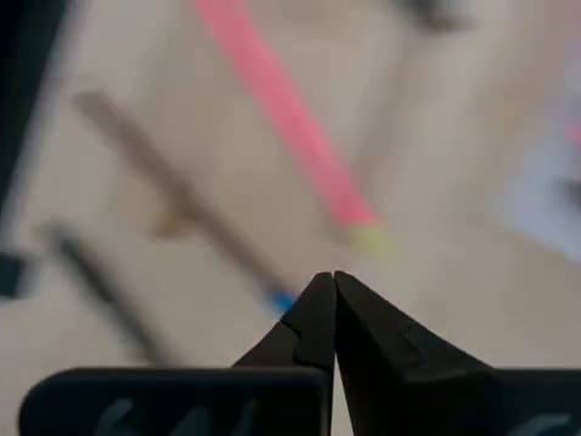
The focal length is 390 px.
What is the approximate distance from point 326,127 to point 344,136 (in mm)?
11

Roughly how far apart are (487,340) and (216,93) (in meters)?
0.207

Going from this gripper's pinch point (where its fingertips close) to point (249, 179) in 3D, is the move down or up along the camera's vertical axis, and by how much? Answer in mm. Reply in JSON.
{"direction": "up", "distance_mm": 40}

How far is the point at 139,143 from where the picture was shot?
212mm

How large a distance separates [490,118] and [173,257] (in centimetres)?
19.1

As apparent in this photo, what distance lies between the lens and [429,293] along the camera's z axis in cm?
22.1

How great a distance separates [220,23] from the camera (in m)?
0.206

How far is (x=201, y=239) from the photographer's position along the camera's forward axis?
217 mm

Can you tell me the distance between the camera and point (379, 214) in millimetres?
217

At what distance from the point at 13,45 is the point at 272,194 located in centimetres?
15.8

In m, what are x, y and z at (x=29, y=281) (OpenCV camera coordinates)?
(-0.146, 0.036, 0.219)

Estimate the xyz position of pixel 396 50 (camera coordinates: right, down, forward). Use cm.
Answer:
(5.7, -9.0, 20.8)

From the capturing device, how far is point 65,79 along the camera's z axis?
0.684 ft

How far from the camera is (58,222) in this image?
0.708 feet

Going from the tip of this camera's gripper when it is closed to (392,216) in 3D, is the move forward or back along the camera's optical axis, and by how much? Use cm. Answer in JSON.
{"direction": "forward", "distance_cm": 10.8}

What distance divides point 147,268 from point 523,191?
21.4 cm

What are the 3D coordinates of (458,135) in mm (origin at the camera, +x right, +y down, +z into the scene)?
(92, -45, 213)

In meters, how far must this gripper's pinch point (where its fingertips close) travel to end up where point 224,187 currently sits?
0.121

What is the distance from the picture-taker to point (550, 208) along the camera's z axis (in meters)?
0.216

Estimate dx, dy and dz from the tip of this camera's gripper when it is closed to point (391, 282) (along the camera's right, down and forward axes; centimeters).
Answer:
(4.6, 1.8, 11.2)

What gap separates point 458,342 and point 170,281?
16.8 centimetres

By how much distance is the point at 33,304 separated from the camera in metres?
0.220
